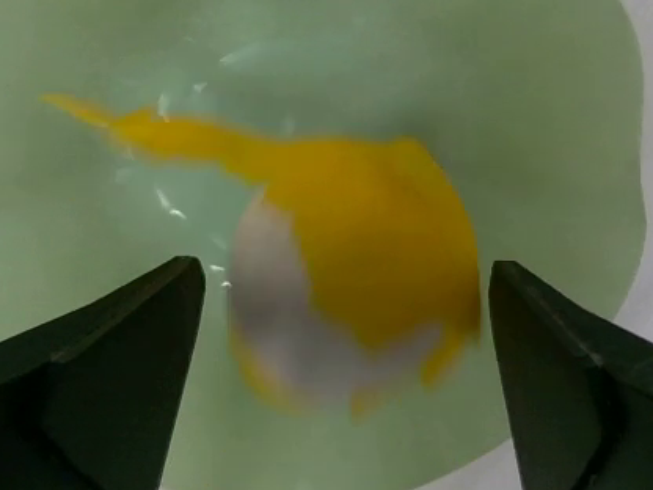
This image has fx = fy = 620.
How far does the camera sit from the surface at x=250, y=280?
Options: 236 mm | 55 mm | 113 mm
236 mm
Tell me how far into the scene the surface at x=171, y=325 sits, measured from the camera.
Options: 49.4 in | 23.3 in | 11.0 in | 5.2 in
5.2 in
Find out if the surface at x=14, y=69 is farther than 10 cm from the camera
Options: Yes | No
Yes
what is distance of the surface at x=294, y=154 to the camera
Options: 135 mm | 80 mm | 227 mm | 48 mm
227 mm
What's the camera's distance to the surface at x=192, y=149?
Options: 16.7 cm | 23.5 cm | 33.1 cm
23.5 cm
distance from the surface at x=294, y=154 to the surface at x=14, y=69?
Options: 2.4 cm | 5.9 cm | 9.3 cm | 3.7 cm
9.3 cm
